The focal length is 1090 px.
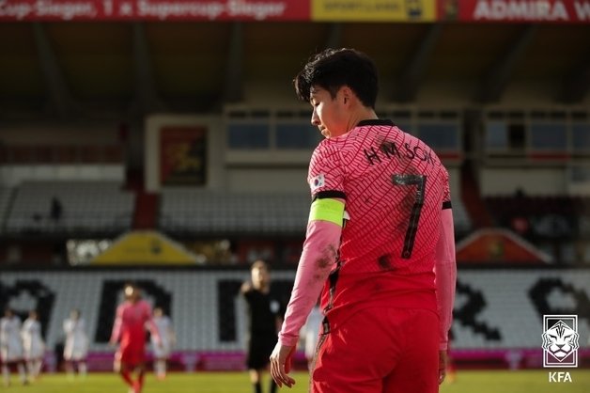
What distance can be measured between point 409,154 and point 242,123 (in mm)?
37142

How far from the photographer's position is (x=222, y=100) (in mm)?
41469

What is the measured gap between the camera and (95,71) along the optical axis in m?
39.2

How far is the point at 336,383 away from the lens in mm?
4070

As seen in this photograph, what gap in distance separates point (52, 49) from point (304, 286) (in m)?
34.8

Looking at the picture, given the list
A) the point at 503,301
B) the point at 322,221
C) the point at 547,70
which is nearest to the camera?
the point at 322,221

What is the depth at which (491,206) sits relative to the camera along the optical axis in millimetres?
41344

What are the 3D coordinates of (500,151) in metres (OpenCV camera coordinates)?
(7.91, -1.72, 42.19)

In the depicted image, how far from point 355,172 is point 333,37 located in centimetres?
3274

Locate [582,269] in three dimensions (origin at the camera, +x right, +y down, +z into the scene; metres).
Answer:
(9.47, 2.40, 36.12)

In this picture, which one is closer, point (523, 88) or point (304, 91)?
point (304, 91)

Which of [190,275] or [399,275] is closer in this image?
[399,275]

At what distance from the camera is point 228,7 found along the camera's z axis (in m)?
34.8

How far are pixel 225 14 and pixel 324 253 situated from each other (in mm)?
31242

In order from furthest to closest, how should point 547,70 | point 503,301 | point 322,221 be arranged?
1. point 547,70
2. point 503,301
3. point 322,221

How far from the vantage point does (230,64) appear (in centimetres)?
3784

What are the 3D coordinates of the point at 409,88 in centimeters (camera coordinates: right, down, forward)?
(416, -392, 3991)

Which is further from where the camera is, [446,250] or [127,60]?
[127,60]

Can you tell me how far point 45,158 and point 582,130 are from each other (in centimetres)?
2083

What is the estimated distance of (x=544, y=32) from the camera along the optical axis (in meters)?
37.7

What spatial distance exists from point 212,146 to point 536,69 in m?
12.6

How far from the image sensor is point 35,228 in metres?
39.2

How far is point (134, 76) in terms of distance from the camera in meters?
39.7
